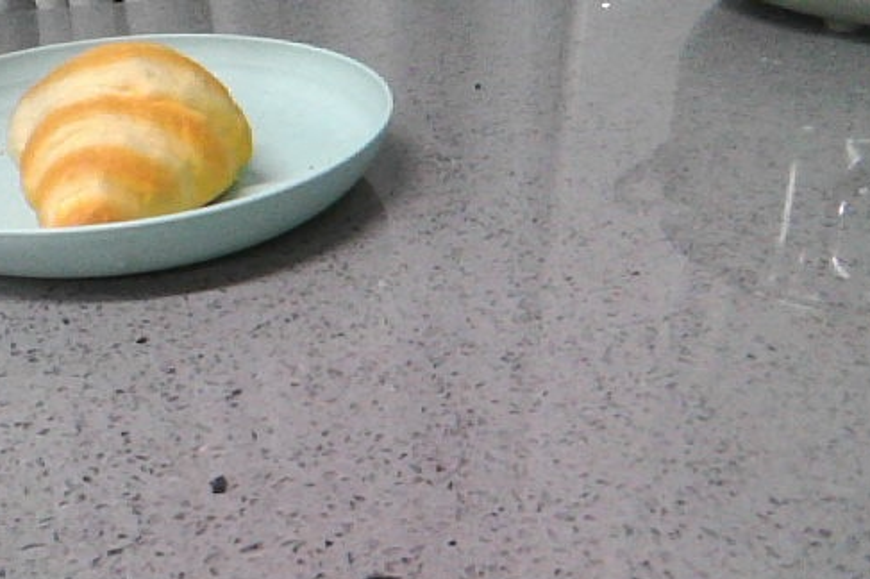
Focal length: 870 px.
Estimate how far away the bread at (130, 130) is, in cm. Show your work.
True size ~ 8.2 cm
Edges: (8, 151), (244, 111)
Size in the image = sqrt((244 - 8)**2 + (151 - 111)**2) = 239 px
Distance from the camera = focal length * true size / size in the image = 870 * 8.2 / 239 = 29.8 cm
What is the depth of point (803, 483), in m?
0.193
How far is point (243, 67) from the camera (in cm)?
39.9
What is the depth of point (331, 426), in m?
0.215
